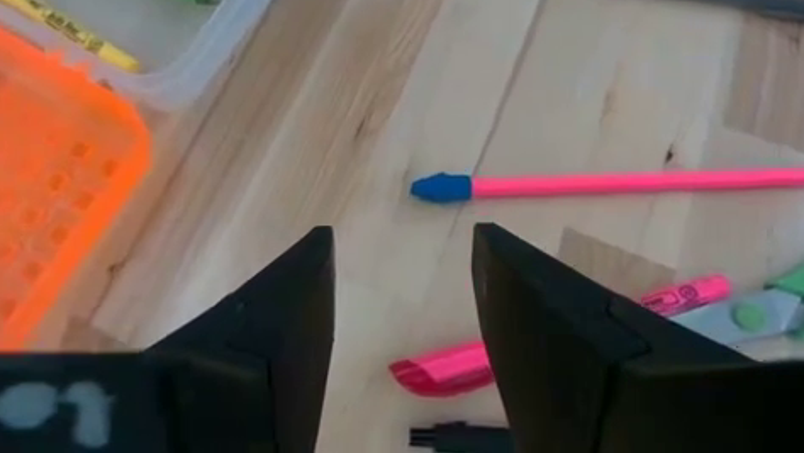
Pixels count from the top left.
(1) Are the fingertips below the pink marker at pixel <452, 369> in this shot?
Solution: No.
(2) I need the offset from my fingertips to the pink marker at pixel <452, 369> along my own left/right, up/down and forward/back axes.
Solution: 2.4 cm to the right, 8.8 cm down and 6.7 cm forward in the gripper frame.
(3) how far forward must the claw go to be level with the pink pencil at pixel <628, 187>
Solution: About 11.9 cm along the axis.
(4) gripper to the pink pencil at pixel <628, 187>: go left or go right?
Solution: Right, I think.
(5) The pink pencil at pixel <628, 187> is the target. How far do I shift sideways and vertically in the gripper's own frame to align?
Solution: To center the pink pencil at pixel <628, 187> on the tool axis, the gripper moves 10.4 cm to the right and 3.7 cm down.
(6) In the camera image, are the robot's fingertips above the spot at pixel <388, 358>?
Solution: Yes.
